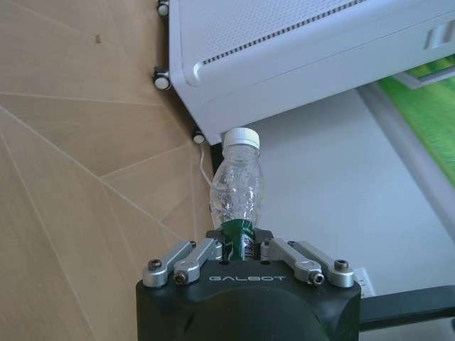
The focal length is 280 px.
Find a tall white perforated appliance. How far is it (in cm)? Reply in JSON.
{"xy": [250, 60], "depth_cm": 79.6}
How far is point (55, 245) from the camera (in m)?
0.351
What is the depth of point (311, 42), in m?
0.768
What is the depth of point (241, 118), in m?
0.980
